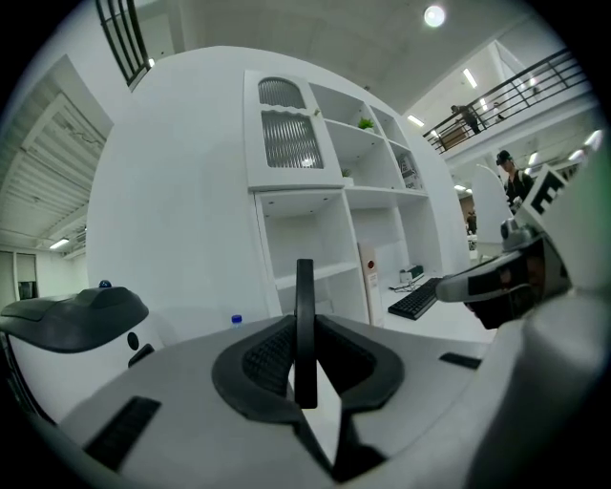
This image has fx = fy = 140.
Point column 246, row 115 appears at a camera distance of 357 mm.
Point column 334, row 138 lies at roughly 597 mm from the camera.
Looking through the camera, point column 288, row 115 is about 413 mm away.
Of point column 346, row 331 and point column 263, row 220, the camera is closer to point column 346, row 331.
